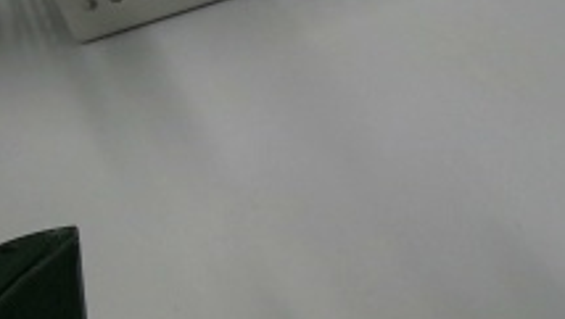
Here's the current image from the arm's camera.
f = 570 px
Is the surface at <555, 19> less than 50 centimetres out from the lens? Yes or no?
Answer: Yes.
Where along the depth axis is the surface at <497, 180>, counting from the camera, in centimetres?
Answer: From the viewpoint of this photo, the surface at <497, 180> is 22.1 centimetres away.
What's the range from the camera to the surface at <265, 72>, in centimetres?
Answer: The depth of the surface at <265, 72> is 29.4 centimetres.
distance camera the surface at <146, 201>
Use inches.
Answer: Looking through the camera, the surface at <146, 201> is about 9.4 inches away.
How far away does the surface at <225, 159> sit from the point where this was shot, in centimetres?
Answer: The z-distance from the camera to the surface at <225, 159> is 24.8 centimetres.
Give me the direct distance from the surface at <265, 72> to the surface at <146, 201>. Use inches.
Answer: distance from the surface at <265, 72> to the surface at <146, 201> is roughly 3.7 inches
